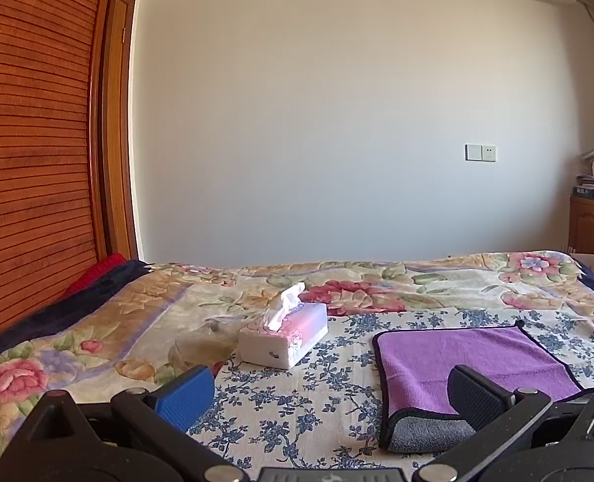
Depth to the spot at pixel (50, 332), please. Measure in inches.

About 20.6 in.

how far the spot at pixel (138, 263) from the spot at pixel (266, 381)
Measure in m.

0.668 m or so.

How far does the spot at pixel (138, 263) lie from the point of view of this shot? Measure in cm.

It's 95.4 cm away.

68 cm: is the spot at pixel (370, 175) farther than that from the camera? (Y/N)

Y

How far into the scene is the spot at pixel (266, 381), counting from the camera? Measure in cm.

Close to 43.6 cm.

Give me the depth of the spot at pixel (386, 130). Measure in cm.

I'd estimate 157.5 cm.

